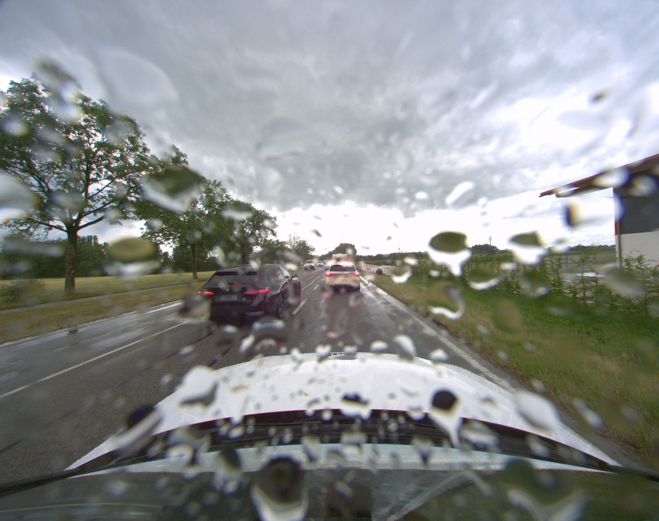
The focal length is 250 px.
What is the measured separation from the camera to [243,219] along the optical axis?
38548mm

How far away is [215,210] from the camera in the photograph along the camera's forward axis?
32.3 metres

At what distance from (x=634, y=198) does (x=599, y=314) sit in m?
22.0

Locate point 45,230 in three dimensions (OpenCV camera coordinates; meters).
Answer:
(-20.50, -2.04, 17.52)

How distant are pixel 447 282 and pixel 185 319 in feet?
50.4

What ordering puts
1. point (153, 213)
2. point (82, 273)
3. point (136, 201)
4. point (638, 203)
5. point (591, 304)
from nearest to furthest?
point (591, 304), point (153, 213), point (136, 201), point (638, 203), point (82, 273)

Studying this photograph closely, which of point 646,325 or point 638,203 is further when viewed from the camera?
point 638,203

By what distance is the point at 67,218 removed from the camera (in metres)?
16.2

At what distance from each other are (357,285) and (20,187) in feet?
70.6

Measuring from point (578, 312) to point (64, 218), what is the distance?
26.5 metres

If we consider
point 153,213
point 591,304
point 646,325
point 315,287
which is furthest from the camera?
point 153,213

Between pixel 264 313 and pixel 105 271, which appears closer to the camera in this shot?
pixel 264 313

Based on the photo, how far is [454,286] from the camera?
14350 millimetres

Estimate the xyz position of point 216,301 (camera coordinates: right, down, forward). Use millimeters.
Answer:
(-2396, 862, 5047)

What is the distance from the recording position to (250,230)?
43416 millimetres

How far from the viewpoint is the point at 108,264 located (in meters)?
79.8

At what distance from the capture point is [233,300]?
498 centimetres

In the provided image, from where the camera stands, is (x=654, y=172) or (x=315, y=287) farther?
(x=654, y=172)

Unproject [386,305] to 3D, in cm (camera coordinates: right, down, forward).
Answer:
(174, 153, 825)

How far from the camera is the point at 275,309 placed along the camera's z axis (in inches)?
242

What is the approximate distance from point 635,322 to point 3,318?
1928 centimetres

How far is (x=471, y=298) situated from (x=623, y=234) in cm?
2047

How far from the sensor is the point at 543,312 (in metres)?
7.50
